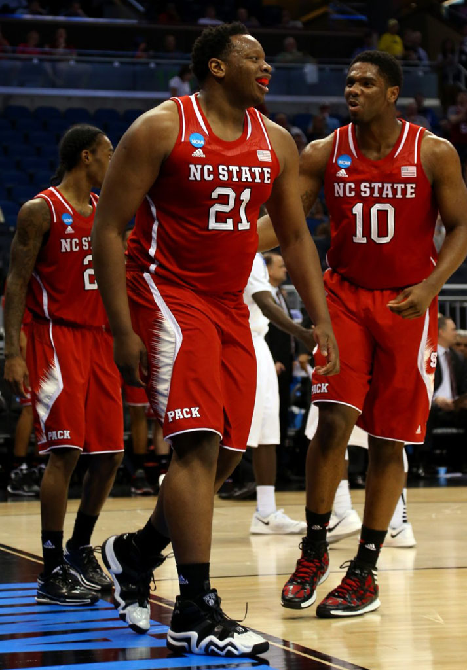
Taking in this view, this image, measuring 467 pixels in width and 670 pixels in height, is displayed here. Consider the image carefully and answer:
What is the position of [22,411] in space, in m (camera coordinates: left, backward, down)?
(1.83, -9.13, 0.66)

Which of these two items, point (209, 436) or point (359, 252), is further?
point (359, 252)

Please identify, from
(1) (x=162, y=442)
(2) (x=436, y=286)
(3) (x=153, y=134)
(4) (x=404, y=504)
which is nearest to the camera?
(3) (x=153, y=134)

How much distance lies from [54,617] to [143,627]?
1.64 ft

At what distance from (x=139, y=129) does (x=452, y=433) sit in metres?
7.74

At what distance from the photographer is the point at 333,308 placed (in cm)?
420

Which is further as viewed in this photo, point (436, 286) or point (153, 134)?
point (436, 286)

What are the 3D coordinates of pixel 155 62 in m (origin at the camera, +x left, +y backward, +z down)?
(1.24, -16.77, -4.35)

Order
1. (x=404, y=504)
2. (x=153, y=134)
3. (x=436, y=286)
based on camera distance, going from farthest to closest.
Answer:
(x=404, y=504), (x=436, y=286), (x=153, y=134)

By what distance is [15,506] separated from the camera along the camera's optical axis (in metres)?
7.89

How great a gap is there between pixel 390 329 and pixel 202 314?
3.35 feet

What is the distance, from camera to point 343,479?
625cm

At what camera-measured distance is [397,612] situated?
3.98 metres

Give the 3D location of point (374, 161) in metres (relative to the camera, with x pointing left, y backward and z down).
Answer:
(-0.56, -4.21, -0.69)

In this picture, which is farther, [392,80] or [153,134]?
[392,80]

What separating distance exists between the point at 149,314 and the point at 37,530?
11.3ft

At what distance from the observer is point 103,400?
446cm

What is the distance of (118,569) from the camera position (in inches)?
141

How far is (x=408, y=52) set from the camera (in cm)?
1944

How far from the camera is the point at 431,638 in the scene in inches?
137

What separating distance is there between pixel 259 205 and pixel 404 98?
50.5ft

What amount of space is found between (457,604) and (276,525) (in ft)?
7.73

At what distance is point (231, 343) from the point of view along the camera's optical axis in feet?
11.4
